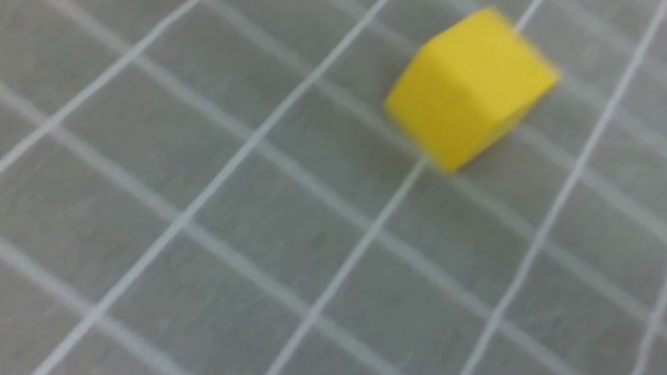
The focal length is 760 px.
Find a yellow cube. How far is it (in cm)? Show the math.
Location: (468, 86)
Endpoints: (416, 138), (519, 36)
Size in the image = √((519 − 416)² + (138 − 36)²) = 145 px
Real size ≈ 4.7 cm
Depth = focal length × real size ÷ size in the image = 760 × 4.7 ÷ 145 = 24.6 cm
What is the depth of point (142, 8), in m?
0.26
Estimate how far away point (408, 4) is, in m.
0.30
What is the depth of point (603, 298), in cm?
26.6
